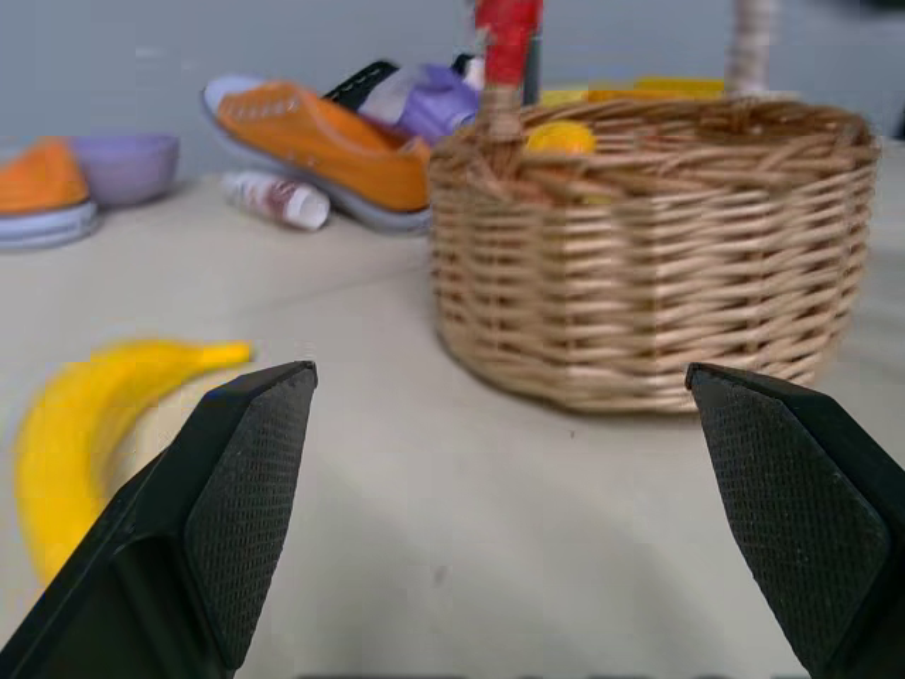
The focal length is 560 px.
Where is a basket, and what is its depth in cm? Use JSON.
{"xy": [704, 239], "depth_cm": 18.9}
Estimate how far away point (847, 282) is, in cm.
22.1
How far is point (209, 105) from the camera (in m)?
0.498
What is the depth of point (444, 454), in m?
0.217
